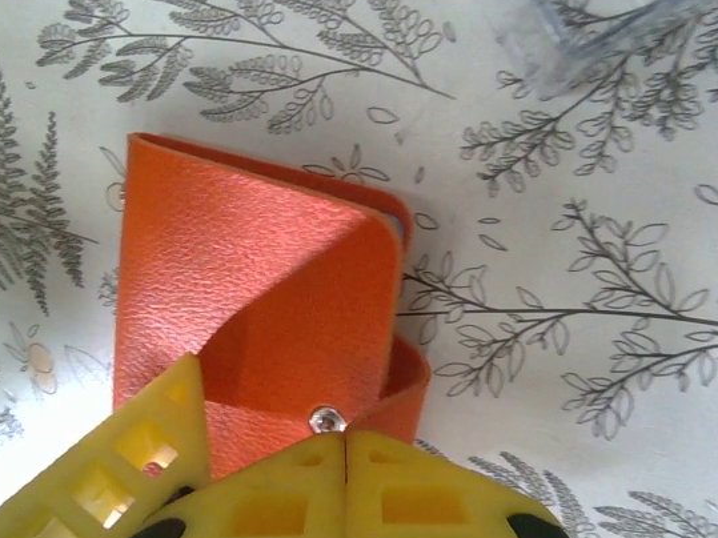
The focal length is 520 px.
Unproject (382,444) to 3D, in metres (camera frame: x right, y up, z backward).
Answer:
(0.004, -0.028, -0.084)

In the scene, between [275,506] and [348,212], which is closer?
[275,506]

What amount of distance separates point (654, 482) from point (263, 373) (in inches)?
3.25

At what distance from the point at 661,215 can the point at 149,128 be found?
11.4cm

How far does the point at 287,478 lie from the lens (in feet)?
0.241

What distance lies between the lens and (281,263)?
104 millimetres

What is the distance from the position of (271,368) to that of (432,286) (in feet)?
0.128

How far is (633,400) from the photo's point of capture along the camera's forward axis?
0.339ft

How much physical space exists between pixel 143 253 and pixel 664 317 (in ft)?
0.361

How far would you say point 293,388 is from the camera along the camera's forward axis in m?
0.112

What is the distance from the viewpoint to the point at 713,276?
0.307 feet

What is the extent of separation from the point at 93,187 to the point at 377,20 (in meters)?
0.088

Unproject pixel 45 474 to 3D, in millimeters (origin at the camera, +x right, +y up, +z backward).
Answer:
(-51, -34, -83)

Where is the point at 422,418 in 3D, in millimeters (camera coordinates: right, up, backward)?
(14, -34, -120)

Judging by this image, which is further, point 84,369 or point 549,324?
point 84,369

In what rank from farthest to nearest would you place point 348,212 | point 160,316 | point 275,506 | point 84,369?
point 84,369 → point 160,316 → point 348,212 → point 275,506

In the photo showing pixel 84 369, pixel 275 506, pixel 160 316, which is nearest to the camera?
pixel 275 506

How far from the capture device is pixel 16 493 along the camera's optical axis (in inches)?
3.11

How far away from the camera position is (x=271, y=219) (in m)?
0.103

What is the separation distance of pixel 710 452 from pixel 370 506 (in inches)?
2.90

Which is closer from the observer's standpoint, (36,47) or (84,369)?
(36,47)

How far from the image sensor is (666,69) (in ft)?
0.290

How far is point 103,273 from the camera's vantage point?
14.4 cm
